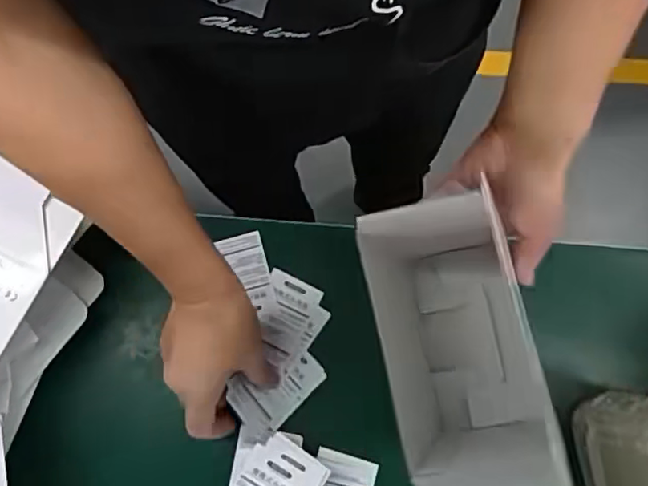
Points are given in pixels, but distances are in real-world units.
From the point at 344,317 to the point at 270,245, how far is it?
0.102 m

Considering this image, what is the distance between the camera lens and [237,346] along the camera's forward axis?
48.0 cm

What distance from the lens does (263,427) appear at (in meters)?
0.529

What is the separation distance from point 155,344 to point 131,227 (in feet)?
0.696

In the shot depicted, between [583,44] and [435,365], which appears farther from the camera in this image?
[435,365]

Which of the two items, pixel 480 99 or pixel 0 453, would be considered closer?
pixel 0 453

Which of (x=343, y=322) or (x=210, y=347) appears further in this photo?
(x=343, y=322)

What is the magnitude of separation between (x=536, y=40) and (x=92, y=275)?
1.396ft

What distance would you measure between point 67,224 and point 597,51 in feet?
1.342

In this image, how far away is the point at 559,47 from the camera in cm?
38.6

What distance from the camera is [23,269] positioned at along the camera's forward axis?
0.460 metres

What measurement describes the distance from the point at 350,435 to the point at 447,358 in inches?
4.42

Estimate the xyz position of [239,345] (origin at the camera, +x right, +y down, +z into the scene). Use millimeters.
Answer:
(-71, 84, 480)

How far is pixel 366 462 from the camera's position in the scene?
53.1 cm

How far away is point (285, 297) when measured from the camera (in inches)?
22.51

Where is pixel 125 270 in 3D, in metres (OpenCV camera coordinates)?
(-0.195, 0.027, 0.562)

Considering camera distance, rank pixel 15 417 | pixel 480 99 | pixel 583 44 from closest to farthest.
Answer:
pixel 583 44 < pixel 15 417 < pixel 480 99

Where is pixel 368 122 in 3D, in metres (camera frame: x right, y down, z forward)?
(0.036, -0.101, 0.490)

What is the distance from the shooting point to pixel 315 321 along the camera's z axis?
566 millimetres

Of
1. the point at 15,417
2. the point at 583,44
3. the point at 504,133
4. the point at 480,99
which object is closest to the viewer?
the point at 583,44

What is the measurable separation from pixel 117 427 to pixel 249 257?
0.220 m

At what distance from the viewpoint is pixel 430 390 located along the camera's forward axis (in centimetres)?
53.3

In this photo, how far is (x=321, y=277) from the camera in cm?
57.8
